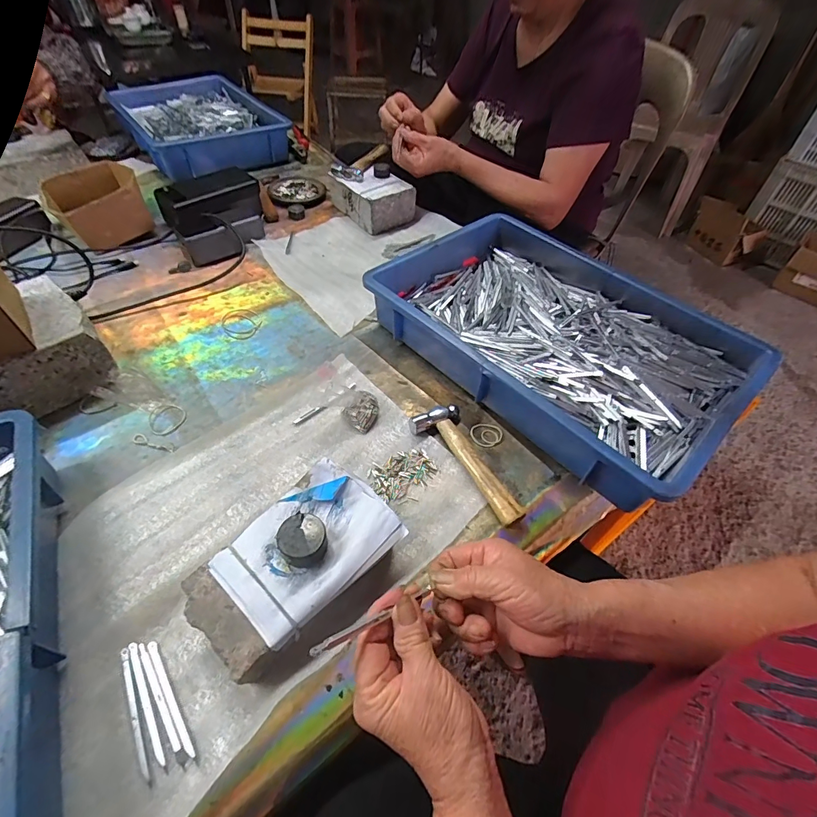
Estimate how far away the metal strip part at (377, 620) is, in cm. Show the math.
Endpoints: (309, 655), (430, 588)
True size ≈ 8.8 cm
Size in pixels = √((430 − 309)² + (655 − 588)²) = 138 px
Focal length ≈ 410 px
Depth = focal length × true size / size in pixels = 410 × 8.8 / 138 = 26.1 cm
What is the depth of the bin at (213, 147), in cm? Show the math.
Endpoints: (135, 142), (288, 119)
True size ≈ 36.1 cm
Size in pixels = √((288 − 135)² + (142 − 119)²) = 155 px
Depth = focal length × true size / size in pixels = 410 × 36.1 / 155 = 95.5 cm
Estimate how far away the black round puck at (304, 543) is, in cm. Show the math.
Endpoints: (301, 512), (301, 569)
True size ≈ 4.6 cm
Size in pixels = 569 − 512 = 57 px
Depth = focal length × true size / size in pixels = 410 × 4.6 / 57 = 33.1 cm
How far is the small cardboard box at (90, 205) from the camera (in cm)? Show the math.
Endpoints: (46, 208), (134, 172)
True size ≈ 15.8 cm
Size in pixels = √((134 − 46)² + (208 − 172)²) = 95 px
Depth = focal length × true size / size in pixels = 410 × 15.8 / 95 = 68.2 cm
